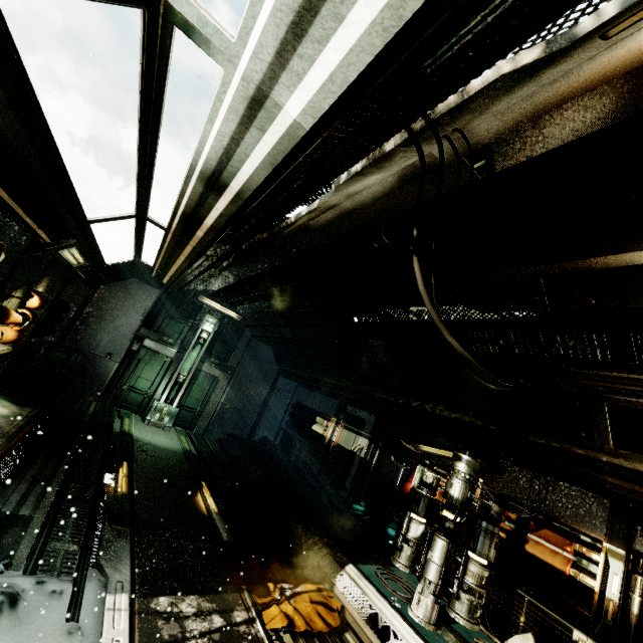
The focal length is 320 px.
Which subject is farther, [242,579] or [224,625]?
[242,579]

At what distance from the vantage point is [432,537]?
196 inches

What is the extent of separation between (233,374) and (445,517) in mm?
9183

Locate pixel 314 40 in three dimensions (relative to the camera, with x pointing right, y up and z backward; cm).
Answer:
(-3, 127, -145)

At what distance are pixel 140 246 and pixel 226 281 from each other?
3.64 m

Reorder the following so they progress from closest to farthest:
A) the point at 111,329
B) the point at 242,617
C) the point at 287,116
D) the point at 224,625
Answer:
1. the point at 287,116
2. the point at 224,625
3. the point at 242,617
4. the point at 111,329

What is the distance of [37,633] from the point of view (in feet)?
8.70

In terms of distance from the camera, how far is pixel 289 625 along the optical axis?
12.7 ft

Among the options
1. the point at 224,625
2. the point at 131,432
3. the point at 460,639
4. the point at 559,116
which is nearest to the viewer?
the point at 559,116

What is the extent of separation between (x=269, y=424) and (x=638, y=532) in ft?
35.8

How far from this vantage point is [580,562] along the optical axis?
15.8 feet

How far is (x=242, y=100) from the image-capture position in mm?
1941

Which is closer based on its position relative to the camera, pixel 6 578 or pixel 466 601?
pixel 6 578

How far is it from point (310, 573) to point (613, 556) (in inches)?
177

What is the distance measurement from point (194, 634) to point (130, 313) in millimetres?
9550

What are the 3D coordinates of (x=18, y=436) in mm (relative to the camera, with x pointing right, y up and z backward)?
(-4693, -1782, -4980)

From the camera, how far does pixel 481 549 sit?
438 cm

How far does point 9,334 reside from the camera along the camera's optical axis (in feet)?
18.4

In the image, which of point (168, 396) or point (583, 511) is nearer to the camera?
point (583, 511)

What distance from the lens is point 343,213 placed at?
3730 mm

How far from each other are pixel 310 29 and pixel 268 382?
40.9 ft

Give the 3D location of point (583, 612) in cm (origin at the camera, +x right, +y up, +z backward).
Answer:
(366, -406, -449)

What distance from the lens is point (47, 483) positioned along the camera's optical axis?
4805 millimetres
